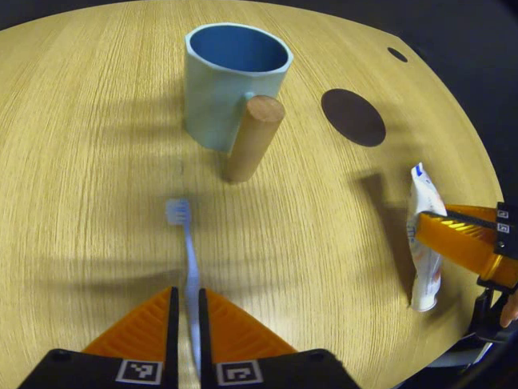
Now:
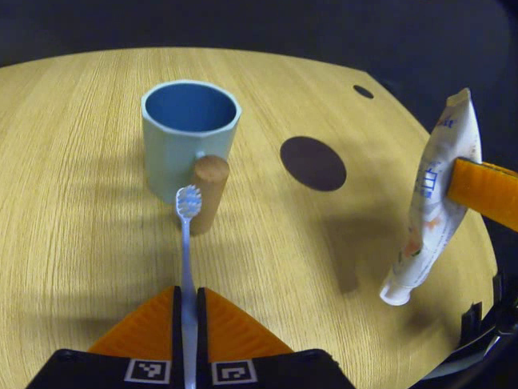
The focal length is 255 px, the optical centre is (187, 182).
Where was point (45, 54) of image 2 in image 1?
[67, 5]
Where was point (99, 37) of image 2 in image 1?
out of view
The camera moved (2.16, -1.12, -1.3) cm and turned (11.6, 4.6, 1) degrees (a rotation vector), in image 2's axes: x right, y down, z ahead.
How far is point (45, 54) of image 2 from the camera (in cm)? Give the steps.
Same point in image 1: (67, 5)
Lens distortion: too large to triangulate
Depth ~ 41.2 cm
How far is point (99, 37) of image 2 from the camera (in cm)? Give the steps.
Same point in image 1: out of view, so can't triangulate
Depth ~ 40.7 cm
